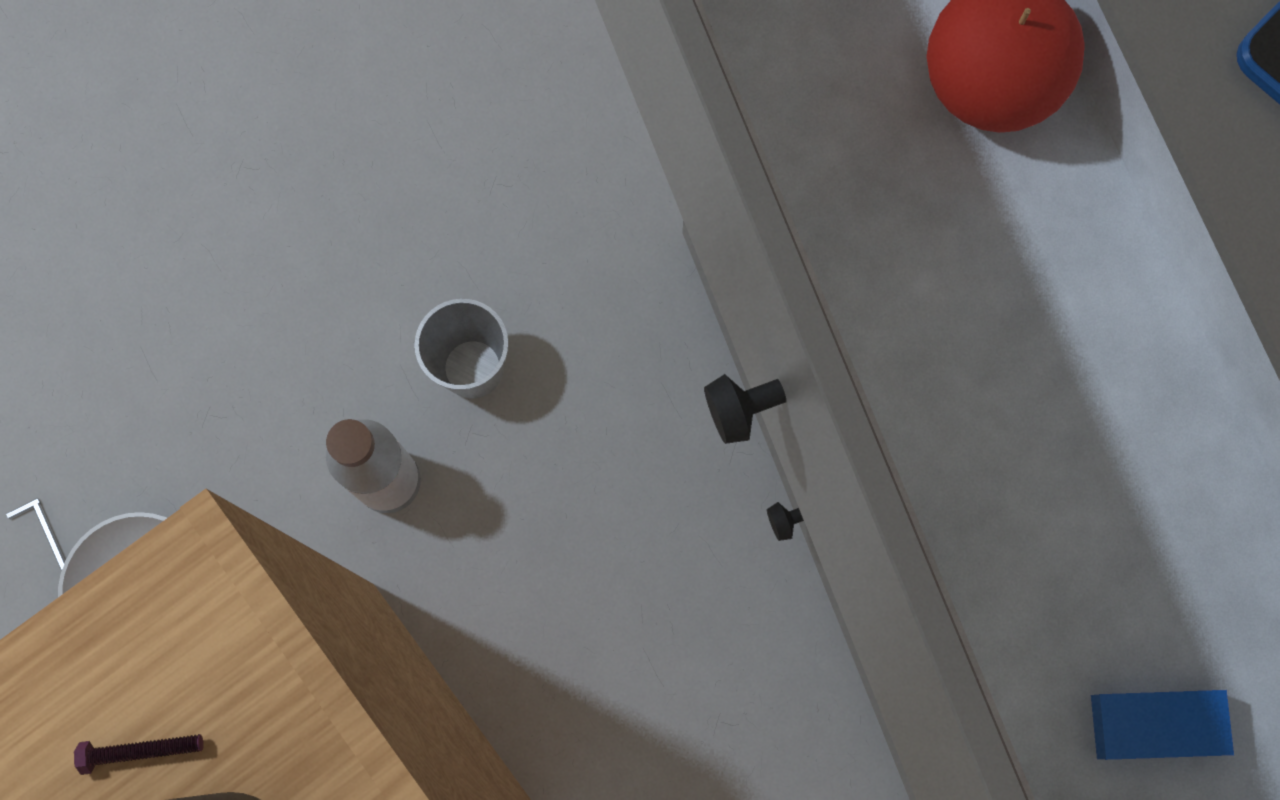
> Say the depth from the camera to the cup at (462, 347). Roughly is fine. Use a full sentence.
The cup at (462, 347) sits 118 cm from the camera.
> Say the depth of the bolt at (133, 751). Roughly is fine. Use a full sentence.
The bolt at (133, 751) sits 67 cm from the camera.
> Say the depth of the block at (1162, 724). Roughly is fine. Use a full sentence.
The block at (1162, 724) sits 62 cm from the camera.
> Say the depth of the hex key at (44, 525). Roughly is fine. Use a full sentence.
The hex key at (44, 525) sits 115 cm from the camera.
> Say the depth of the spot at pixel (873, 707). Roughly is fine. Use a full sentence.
The spot at pixel (873, 707) sits 111 cm from the camera.
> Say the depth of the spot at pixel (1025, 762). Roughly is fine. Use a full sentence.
The spot at pixel (1025, 762) sits 63 cm from the camera.
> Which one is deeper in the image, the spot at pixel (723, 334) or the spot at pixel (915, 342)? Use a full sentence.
From the camera's viewpoint, the farther of the spot at pixel (915, 342) and the spot at pixel (723, 334) is the spot at pixel (723, 334).
